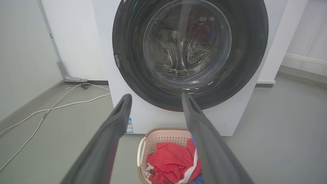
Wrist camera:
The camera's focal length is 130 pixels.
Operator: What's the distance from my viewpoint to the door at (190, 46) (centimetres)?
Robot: Maybe 48 centimetres.
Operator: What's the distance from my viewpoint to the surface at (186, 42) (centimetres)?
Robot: Maybe 48 centimetres.
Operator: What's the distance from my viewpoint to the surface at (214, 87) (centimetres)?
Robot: Maybe 47 centimetres.
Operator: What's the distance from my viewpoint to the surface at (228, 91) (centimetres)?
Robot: Maybe 46 centimetres.
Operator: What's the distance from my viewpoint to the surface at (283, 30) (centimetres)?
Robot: Maybe 92 centimetres.
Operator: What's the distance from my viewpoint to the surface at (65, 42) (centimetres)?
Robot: Maybe 101 centimetres.
